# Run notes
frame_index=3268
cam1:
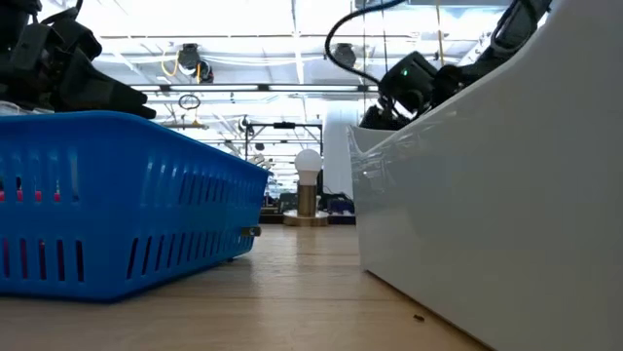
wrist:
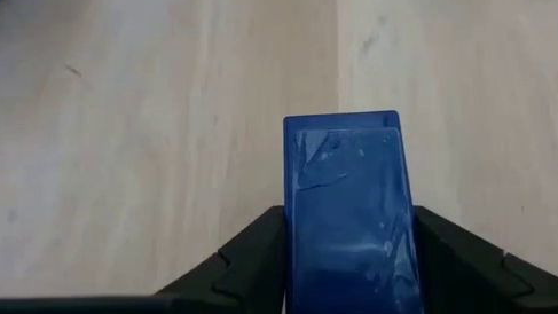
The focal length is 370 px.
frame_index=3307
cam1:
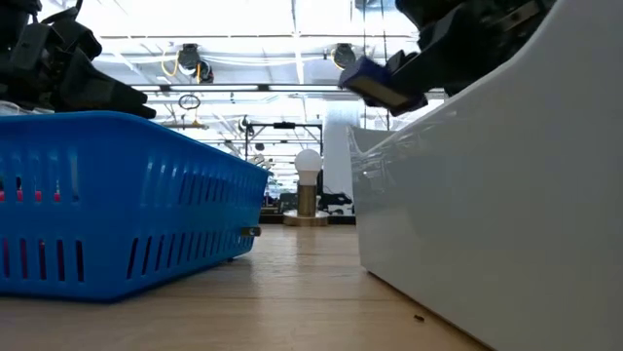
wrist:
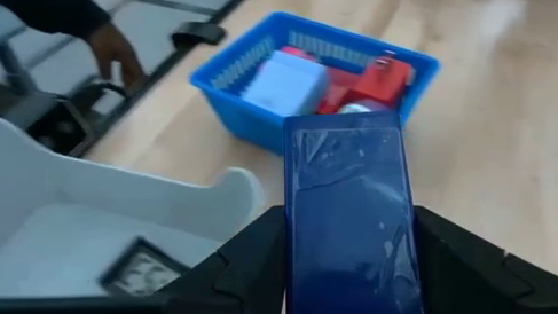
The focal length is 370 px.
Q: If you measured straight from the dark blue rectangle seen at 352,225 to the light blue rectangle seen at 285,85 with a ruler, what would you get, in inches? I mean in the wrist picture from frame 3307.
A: 7.2 inches
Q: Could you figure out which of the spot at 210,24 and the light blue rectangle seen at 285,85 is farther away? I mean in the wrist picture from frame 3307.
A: The spot at 210,24
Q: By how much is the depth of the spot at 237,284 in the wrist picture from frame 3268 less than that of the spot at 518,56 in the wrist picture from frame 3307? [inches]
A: 10.9 inches
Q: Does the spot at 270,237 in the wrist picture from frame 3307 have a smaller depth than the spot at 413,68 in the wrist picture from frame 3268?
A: Yes
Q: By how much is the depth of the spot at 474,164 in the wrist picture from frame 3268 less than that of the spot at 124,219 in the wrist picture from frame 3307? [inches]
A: 4.6 inches
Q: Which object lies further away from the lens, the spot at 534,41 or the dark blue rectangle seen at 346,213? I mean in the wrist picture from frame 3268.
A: The spot at 534,41
